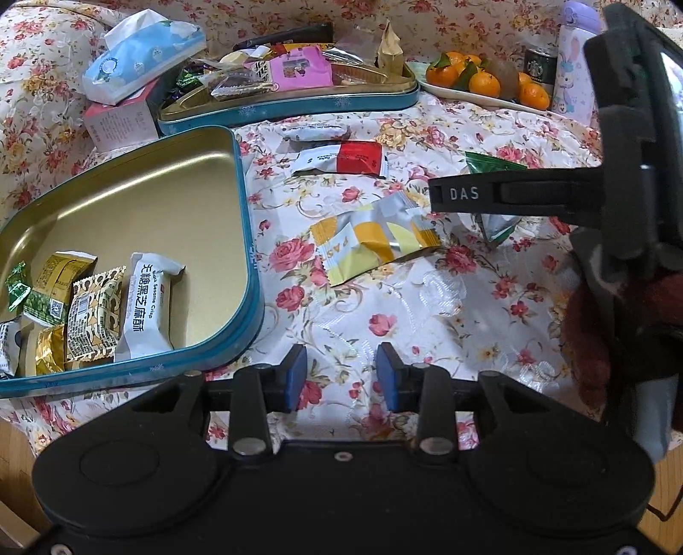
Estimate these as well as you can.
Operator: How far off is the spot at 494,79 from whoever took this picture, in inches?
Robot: 12.0 in
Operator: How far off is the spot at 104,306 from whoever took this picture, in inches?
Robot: 6.4 in
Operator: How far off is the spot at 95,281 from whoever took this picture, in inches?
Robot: 7.1 in
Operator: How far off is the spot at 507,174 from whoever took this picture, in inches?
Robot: 4.7 in
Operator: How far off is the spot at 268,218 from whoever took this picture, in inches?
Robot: 8.8 in
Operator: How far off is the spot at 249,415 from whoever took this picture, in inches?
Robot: 2.8 in
